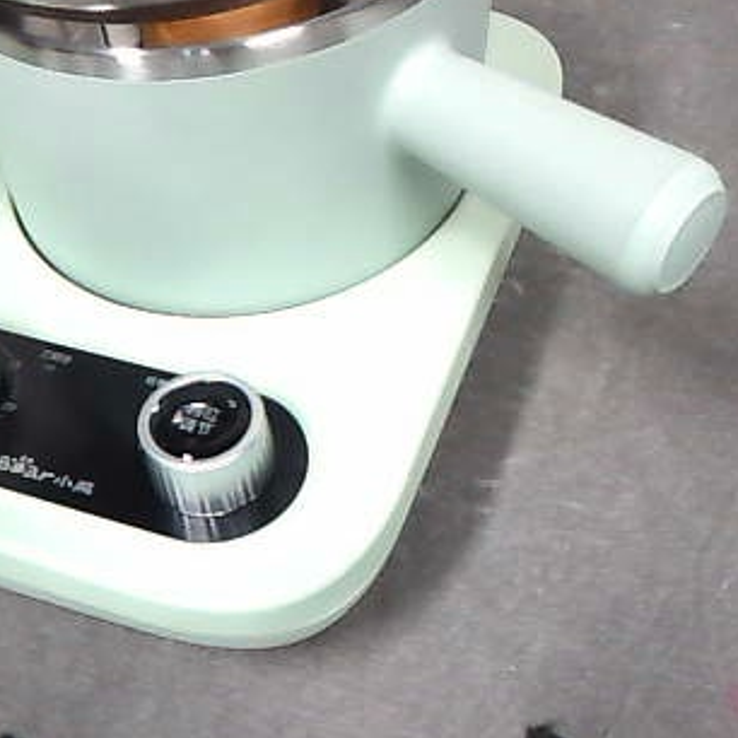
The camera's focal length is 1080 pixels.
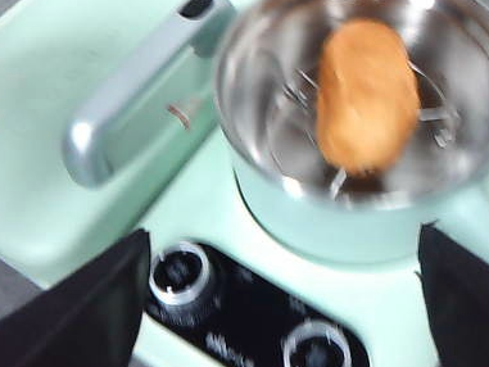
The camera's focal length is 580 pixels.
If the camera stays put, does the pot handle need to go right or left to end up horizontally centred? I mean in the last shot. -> Left.
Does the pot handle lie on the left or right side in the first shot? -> Right.
